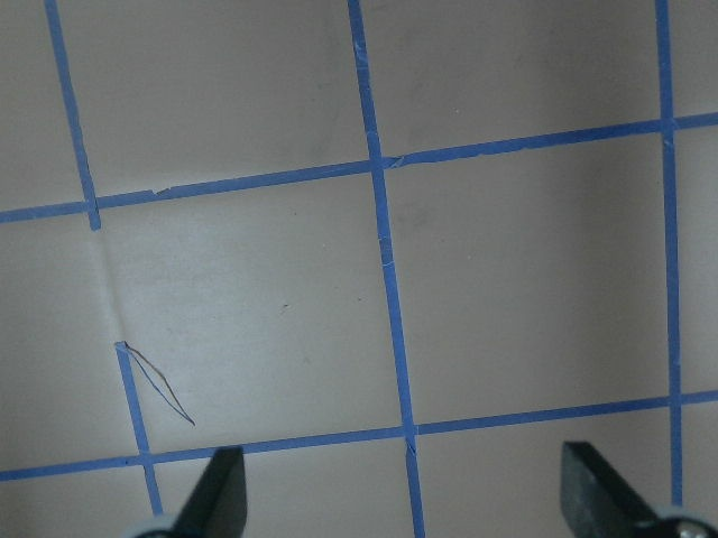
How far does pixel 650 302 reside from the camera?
1.471 ft

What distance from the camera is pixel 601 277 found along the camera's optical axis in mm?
446

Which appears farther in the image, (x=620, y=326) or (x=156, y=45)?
(x=620, y=326)

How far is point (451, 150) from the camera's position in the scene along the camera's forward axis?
0.430m

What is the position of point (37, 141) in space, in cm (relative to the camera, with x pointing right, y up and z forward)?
(-27.2, 10.7, 43.7)

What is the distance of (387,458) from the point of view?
0.480 meters

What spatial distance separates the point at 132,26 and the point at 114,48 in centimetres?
2.3

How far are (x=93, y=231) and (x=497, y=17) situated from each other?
14.92 inches

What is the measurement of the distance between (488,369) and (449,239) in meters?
0.122

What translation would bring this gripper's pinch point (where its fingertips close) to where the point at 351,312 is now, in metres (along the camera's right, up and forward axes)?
(-0.020, 0.020, 0.296)

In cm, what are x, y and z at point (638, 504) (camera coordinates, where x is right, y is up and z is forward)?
(5.9, -5.1, 11.1)

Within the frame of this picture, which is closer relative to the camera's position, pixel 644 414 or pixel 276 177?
pixel 276 177

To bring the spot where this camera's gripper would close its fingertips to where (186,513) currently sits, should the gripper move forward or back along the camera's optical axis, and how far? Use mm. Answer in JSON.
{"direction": "back", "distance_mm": 49}

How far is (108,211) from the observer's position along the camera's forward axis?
0.446 metres

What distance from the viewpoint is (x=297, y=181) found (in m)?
0.438

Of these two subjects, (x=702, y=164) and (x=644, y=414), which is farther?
(x=644, y=414)

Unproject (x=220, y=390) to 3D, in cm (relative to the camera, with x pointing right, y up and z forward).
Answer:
(-12.7, -11.0, 47.2)

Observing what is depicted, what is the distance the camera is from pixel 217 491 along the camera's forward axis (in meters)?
0.120

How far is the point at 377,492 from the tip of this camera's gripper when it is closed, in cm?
35.9

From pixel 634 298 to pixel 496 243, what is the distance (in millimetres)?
129

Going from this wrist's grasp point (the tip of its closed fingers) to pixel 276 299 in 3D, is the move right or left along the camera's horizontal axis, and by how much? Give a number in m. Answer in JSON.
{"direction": "left", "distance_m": 0.086}

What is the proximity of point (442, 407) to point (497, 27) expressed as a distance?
0.323 metres

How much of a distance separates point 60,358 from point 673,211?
550 mm

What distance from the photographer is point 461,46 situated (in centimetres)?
41.6

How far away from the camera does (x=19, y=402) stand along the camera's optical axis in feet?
1.572
